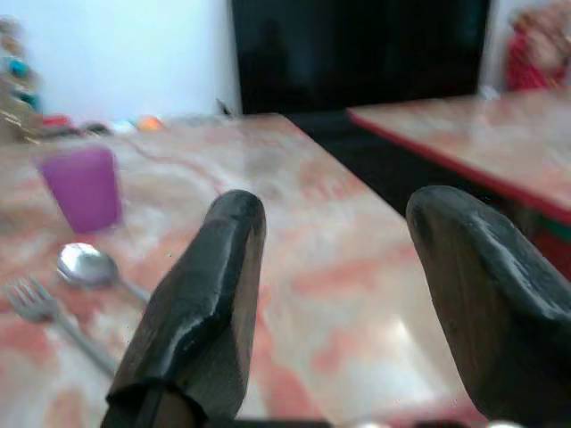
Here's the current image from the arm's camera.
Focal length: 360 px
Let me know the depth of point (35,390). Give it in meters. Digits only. 0.201
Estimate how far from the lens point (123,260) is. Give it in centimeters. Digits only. 32.1
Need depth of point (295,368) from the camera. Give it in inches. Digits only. 8.1
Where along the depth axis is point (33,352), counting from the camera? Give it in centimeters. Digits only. 22.7
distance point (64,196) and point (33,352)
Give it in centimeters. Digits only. 16.8
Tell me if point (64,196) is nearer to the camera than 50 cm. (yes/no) Yes
